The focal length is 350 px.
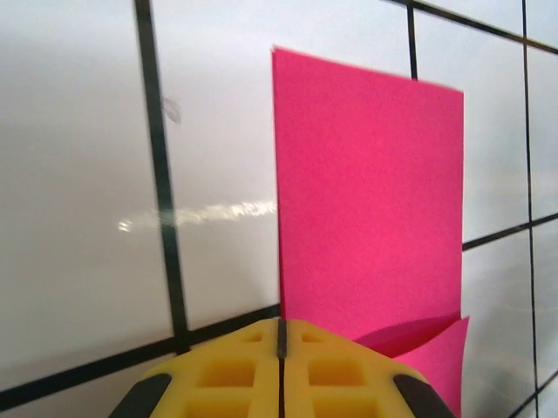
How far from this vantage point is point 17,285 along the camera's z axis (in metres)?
0.066

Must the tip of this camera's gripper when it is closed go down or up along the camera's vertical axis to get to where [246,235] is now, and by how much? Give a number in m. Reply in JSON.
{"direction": "up", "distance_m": 0.028}

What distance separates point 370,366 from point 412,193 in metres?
0.083

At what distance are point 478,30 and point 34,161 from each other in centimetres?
18.3

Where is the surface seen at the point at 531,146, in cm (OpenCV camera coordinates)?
(14.2, -3.6, 19.1)

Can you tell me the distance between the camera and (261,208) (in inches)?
3.78

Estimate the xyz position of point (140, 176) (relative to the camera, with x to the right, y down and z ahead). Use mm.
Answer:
(-31, -8, 78)

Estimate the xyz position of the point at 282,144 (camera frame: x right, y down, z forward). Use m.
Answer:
(0.002, -0.019, 0.099)

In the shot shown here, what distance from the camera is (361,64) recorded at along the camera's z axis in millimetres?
116

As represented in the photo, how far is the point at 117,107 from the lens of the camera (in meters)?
0.075

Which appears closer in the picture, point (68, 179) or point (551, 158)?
point (68, 179)

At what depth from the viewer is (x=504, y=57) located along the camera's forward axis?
172 millimetres

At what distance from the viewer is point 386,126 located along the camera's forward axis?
0.124m

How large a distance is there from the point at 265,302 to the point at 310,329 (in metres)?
0.018

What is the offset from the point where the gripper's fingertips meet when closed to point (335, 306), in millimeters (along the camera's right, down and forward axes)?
(17, -3, 18)

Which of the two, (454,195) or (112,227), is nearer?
(112,227)

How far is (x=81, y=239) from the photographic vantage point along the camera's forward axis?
72mm

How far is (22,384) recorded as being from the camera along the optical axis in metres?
0.067

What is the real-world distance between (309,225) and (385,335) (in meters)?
0.055

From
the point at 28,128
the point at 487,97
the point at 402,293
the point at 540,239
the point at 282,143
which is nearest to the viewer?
the point at 28,128

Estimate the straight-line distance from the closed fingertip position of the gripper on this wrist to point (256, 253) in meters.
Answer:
0.024

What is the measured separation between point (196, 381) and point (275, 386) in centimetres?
1.5

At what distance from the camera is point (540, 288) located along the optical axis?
20.1 cm

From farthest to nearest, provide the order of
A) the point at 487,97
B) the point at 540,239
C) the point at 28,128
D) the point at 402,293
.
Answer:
the point at 540,239, the point at 487,97, the point at 402,293, the point at 28,128

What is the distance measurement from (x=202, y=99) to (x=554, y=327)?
25.2 cm

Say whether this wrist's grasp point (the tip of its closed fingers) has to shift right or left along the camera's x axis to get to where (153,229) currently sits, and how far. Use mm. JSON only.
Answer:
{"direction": "left", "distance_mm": 30}
